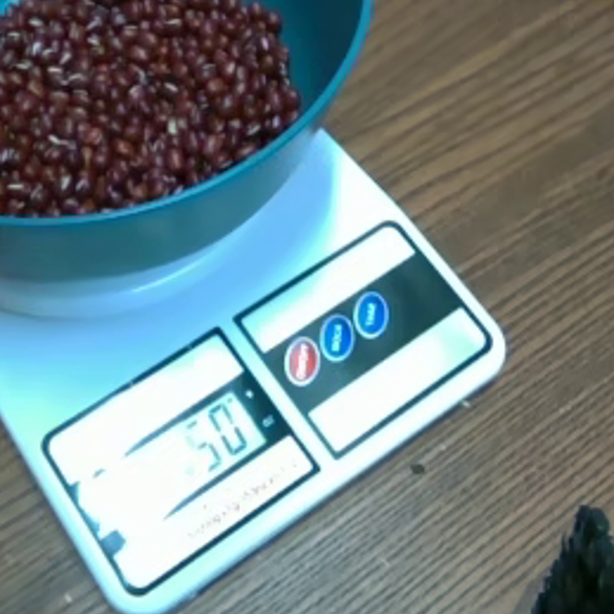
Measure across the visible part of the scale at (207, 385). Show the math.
Actual size: about 15.0 cm
Opposite edges: (7, 428), (387, 200)
Size in pixels = sqrt((387 - 7)^2 + (428 - 200)^2) = 443 px
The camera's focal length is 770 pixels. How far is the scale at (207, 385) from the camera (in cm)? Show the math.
Distance from the camera = focal length * actual size / size in pixels = 770 * 15.0 / 443 = 26.1 cm
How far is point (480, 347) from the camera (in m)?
0.25
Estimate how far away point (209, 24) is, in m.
0.27
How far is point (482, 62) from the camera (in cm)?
33.0
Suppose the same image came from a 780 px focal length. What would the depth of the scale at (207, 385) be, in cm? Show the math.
Distance from the camera = focal length * actual size / size in pixels = 780 * 15.0 / 443 = 26.4 cm
